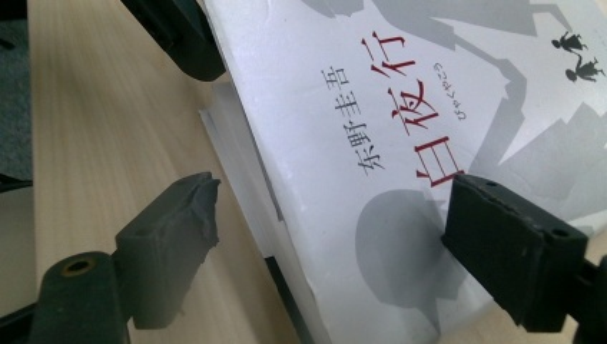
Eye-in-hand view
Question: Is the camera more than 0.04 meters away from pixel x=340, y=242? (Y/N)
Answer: Y

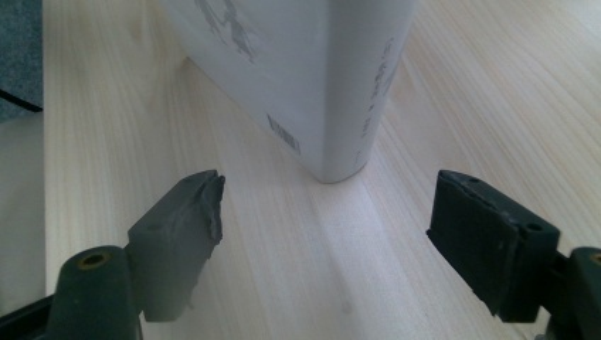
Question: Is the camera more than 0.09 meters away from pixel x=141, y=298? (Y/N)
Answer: N

